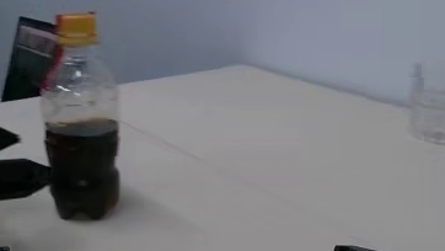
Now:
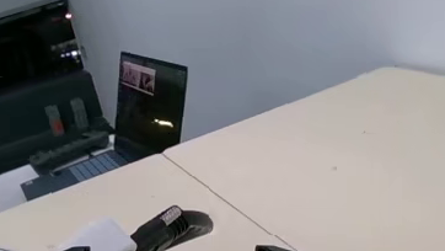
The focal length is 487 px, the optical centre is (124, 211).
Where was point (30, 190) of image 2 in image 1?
out of view
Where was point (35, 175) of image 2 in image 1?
out of view
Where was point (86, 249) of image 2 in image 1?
on the gripper
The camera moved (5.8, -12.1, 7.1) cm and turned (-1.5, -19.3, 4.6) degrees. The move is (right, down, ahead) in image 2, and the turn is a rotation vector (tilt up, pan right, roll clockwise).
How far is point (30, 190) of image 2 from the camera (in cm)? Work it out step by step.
In image 1: out of view, so can't triangulate
Depth by eye ≈ 105.4 cm
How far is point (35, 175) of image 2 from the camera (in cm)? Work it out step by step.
In image 1: out of view, so can't triangulate
Depth by eye ≈ 111.8 cm
